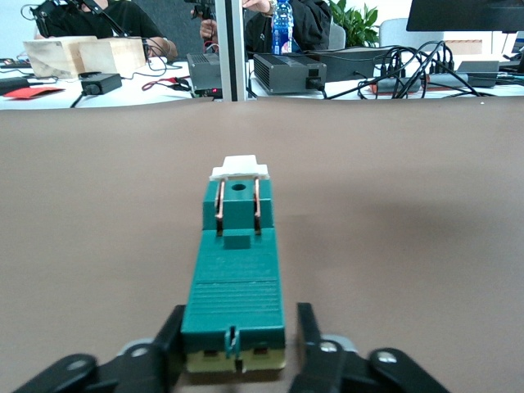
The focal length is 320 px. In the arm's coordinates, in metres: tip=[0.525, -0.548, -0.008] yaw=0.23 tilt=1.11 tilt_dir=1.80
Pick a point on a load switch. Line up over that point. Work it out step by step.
Load switch: at (237, 271)
Where the gripper would land: (244, 320)
Offset right in the picture: about -0.002 m
Offset up in the picture: about 0.005 m
Picture right, in the arm's axes = (cos(yaw), sin(yaw)) = (cos(0.23), sin(0.23)) = (0.974, 0.228)
Picture up, in the arm's axes = (-sin(yaw), cos(yaw)) = (-0.228, 0.974)
Move = offset right * picture right + offset up * picture up = -0.002 * (0.974, 0.228) + 0.005 * (-0.228, 0.974) = (-0.003, 0.004) m
New position = tip + move = (0.525, -0.548) + (-0.003, 0.004) = (0.522, -0.544) m
Length of the move = sqrt((-0.003)^2 + 0.004^2) = 0.005 m
Lined up to begin with (within 0.02 m)? 0.005 < 0.02, so yes
